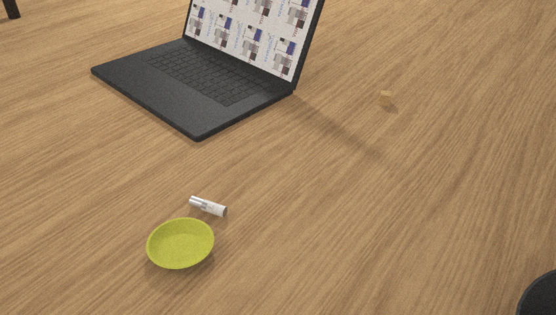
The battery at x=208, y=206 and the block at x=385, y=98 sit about 39.5 centimetres from each other.
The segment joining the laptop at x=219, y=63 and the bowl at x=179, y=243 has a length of 46.1 centimetres.
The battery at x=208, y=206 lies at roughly 53.5 centimetres from the camera.
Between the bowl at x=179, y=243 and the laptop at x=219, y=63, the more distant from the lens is the laptop.
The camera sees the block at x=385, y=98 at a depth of 75.8 centimetres.
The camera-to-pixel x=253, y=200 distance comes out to 56.4 centimetres.
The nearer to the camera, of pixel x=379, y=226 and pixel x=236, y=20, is pixel x=379, y=226.
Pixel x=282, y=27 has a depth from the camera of 78.8 centimetres.
